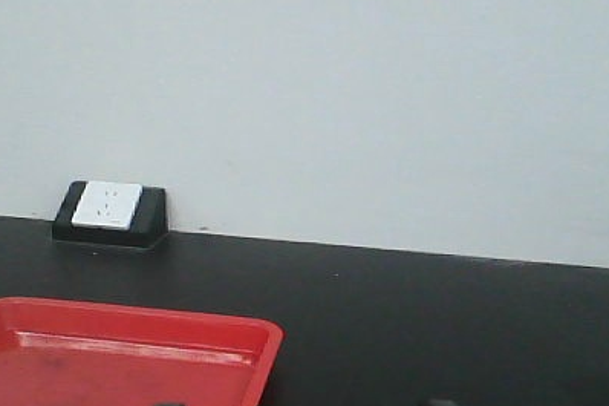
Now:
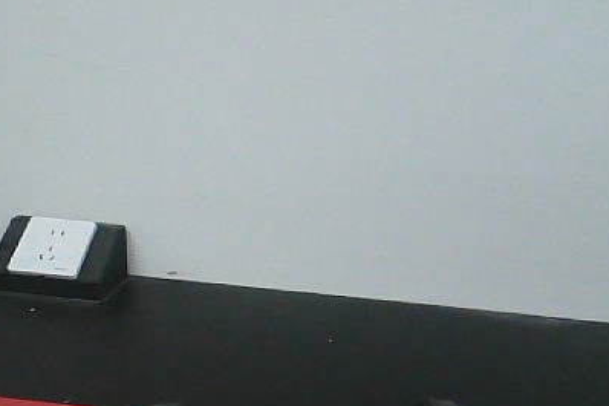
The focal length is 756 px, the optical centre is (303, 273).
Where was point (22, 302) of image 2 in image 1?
[85, 249]
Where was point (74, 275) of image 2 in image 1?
[126, 226]
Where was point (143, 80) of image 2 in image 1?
[183, 66]
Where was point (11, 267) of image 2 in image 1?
[75, 220]
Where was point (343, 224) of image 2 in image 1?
[347, 185]
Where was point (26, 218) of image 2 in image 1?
[83, 182]
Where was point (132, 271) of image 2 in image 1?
[171, 227]
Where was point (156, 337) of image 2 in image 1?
[198, 272]
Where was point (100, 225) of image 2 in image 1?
[145, 188]
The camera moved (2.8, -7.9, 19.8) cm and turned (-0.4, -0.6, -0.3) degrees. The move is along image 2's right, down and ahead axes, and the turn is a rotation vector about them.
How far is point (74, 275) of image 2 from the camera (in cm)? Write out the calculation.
In image 1: (126, 226)
Lens distortion: small
Without the rotation = (126, 226) rotated by (0.4, 0.6, 0.3) degrees = (135, 220)
Shift in x = 135 − 74 = 61 px
Pixels from centre = 135 − 303 = -168 px
Depth = (focal length × move right − pixels from centre × move ahead) ÷ shift = (756 × 2.8 − (-168) × 19.8) ÷ 61 = (2116.8 − (-3326.4)) ÷ 61 = 5443.2 ÷ 61 = 89.2 cm
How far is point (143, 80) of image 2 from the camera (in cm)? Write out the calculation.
In image 1: (183, 66)
Lens distortion: small
Without the rotation = (183, 66) rotated by (0.4, 0.6, 0.3) degrees = (192, 60)
Shift in x = 192 − 143 = 49 px
Pixels from centre = 192 − 303 = -111 px
Depth = (focal length × move right − pixels from centre × move ahead) ÷ shift = (756 × 2.8 − (-111) × 19.8) ÷ 49 = (2116.8 − (-2197.8)) ÷ 49 = 4314.6 ÷ 49 = 88.1 cm
